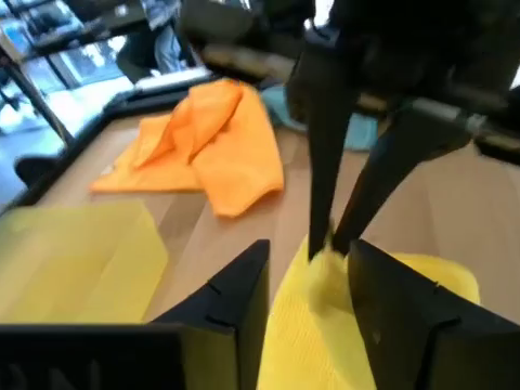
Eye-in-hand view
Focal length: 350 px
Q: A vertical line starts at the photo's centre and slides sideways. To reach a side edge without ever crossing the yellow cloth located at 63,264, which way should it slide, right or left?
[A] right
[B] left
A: A
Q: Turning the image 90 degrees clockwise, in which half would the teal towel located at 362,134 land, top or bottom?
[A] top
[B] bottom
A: B
